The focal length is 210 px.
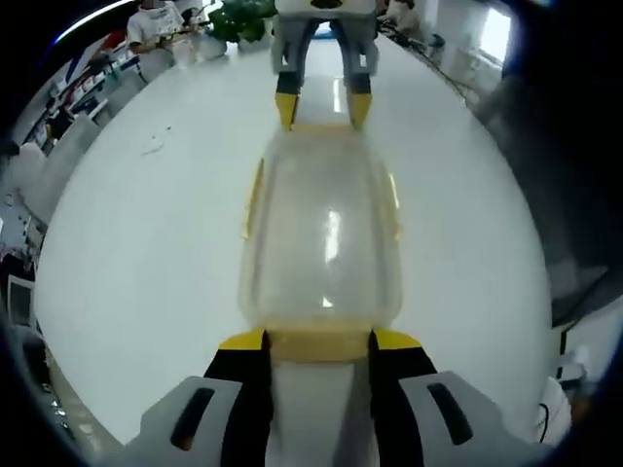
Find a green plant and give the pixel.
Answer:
(233, 17)

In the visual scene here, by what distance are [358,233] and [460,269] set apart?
0.347 ft

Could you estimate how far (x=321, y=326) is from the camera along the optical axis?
0.383ft

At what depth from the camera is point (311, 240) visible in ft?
0.497

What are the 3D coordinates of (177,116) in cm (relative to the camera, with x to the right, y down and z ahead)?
(-27.3, -23.0, 28.5)

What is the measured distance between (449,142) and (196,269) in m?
0.345

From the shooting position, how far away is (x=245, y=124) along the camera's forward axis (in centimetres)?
24.5

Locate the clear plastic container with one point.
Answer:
(322, 233)

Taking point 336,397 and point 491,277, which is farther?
point 491,277

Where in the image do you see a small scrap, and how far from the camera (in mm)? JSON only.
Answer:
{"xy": [154, 148], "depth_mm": 244}

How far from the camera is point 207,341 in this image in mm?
132

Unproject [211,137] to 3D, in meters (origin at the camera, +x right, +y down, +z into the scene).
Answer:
(-0.146, -0.133, 0.236)

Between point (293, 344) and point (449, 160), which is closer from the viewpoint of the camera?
point (293, 344)

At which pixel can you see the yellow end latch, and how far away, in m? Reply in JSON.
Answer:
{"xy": [318, 341], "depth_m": 0.111}

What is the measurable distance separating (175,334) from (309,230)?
0.149 meters

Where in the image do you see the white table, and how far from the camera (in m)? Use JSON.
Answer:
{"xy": [146, 253], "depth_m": 0.164}

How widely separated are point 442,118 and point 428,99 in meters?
0.068

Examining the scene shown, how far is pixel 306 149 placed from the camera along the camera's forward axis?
197 mm

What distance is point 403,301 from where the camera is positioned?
5.71 inches

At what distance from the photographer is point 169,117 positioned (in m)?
0.290

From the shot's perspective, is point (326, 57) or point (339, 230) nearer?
point (339, 230)

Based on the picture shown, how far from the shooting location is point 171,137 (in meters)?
0.250
